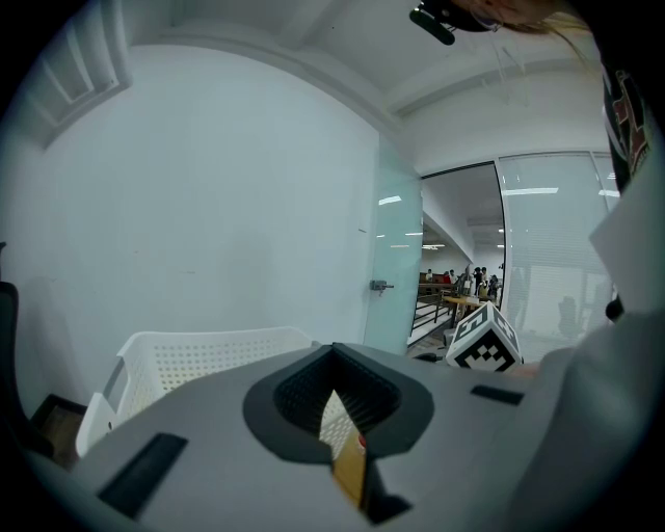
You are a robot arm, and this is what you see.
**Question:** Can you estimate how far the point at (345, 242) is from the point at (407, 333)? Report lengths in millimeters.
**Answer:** About 1495 millimeters

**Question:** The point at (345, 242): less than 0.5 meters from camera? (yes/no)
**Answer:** No

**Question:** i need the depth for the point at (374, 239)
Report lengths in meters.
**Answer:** About 1.371 meters

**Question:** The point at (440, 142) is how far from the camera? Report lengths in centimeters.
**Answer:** About 163.9 centimeters

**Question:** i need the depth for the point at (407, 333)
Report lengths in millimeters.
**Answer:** About 1824 millimeters

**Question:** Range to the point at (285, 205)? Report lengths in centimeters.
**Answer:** About 88.8 centimeters

